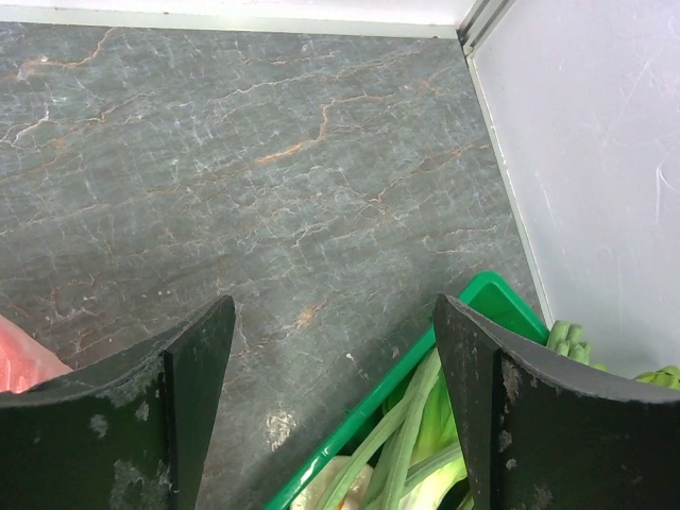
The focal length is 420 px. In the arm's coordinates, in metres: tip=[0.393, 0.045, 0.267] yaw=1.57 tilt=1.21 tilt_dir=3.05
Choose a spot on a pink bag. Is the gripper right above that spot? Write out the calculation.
Pink bag: pixel (27, 363)
Going straight down, the gripper lands at: (271, 359)
Offset right in the picture ≈ -0.104 m
Offset up in the picture ≈ -0.019 m
Picture right, in the arm's axes = (cos(yaw), sin(yaw)) = (cos(1.57), sin(1.57)) = (0.001, 1.000)
Picture up, in the arm's axes = (-sin(yaw), cos(yaw)) = (-1.000, 0.001)
Move = offset right × picture right + offset up × picture up = -0.104 × (0.001, 1.000) + (-0.019) × (-1.000, 0.001) = (0.019, -0.104) m
Target = tip + move = (0.393, 0.045) + (0.019, -0.104) = (0.412, -0.059) m
Length of the move = √(0.019² + (-0.104)²) = 0.106 m
Lined up (within 0.02 m)? 0.106 ≥ 0.02, so no
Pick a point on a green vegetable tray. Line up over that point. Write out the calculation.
Green vegetable tray: pixel (487, 294)
Going straight down, the gripper lands at: (271, 359)
Offset right in the picture ≈ 0.202 m
Offset up in the picture ≈ 0.060 m
Picture right, in the arm's axes = (cos(yaw), sin(yaw)) = (cos(1.57), sin(1.57)) = (0.001, 1.000)
Picture up, in the arm's axes = (-sin(yaw), cos(yaw)) = (-1.000, 0.001)
Move = offset right × picture right + offset up × picture up = 0.202 × (0.001, 1.000) + 0.060 × (-1.000, 0.001) = (-0.060, 0.202) m
Target = tip + move = (0.393, 0.045) + (-0.060, 0.202) = (0.333, 0.247) m
Length of the move = √((-0.060)² + 0.202²) = 0.211 m
Lined up before moving (within 0.02 m)? 0.211 ≥ 0.02, so no
